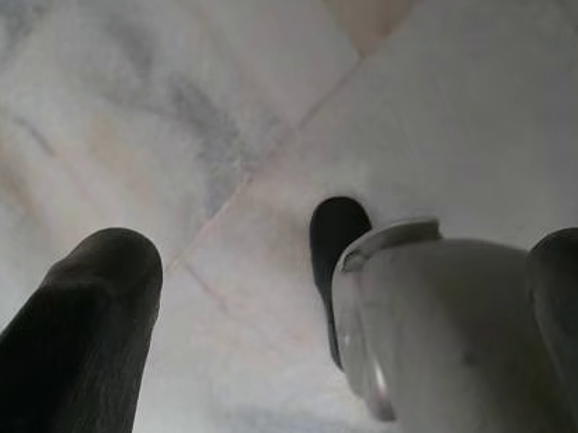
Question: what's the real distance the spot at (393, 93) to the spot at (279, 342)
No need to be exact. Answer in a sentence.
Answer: My estimate is 29 cm.

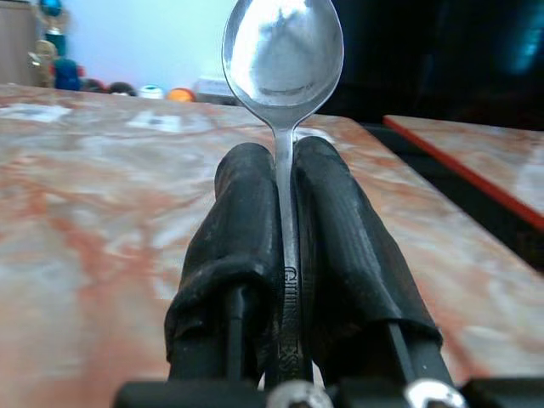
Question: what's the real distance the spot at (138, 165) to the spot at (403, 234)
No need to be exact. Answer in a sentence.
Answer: My estimate is 34 cm.

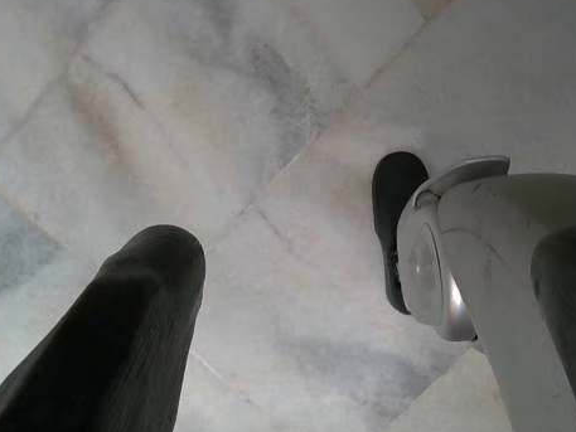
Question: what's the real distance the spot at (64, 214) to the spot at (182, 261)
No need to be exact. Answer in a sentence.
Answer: My estimate is 59 cm.

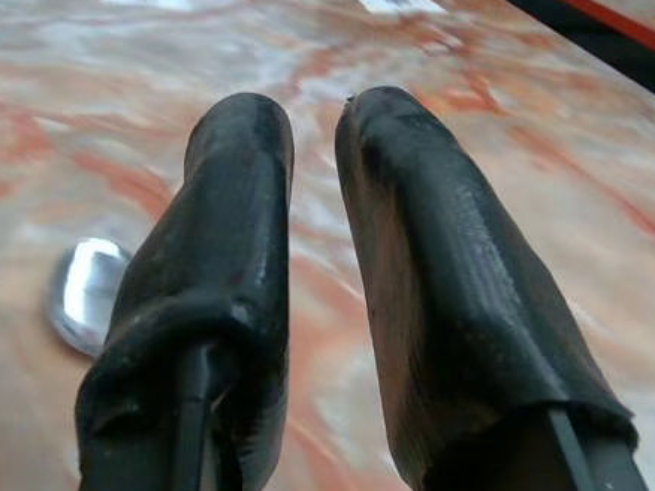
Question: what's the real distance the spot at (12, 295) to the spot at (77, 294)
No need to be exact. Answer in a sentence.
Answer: My estimate is 3 cm.

